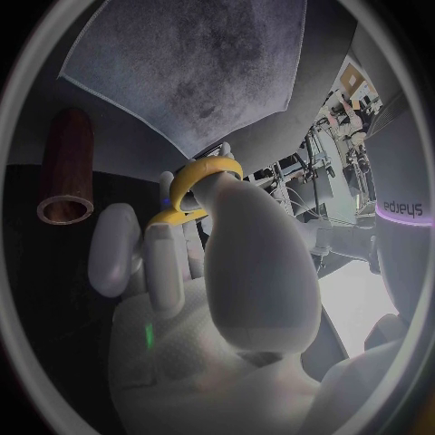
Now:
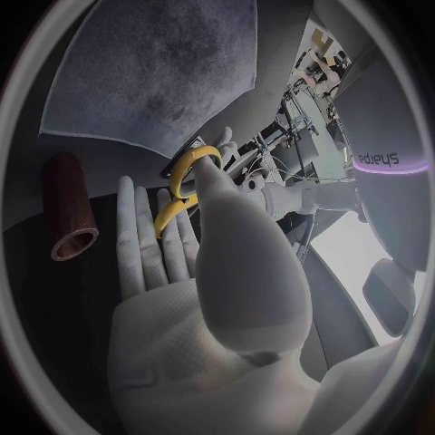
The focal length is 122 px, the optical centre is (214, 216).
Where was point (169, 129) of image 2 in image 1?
[194, 125]
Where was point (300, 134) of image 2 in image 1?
[317, 172]
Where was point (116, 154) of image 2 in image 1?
[133, 133]
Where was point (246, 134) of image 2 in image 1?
[267, 158]
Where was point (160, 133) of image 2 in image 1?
[184, 127]
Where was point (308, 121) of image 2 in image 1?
[327, 161]
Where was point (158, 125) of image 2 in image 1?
[183, 117]
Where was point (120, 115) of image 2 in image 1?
[147, 90]
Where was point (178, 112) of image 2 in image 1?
[207, 111]
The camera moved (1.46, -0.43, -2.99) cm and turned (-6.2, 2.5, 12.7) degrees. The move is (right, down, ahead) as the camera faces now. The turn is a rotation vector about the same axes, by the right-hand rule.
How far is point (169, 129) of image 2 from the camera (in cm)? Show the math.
Match in image 1: (194, 125)
Lens distortion: too large to triangulate
Depth by eye ≈ 24.3 cm
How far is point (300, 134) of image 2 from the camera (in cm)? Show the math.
Match in image 1: (317, 172)
Lens distortion: too large to triangulate
Depth by eye ≈ 107.0 cm
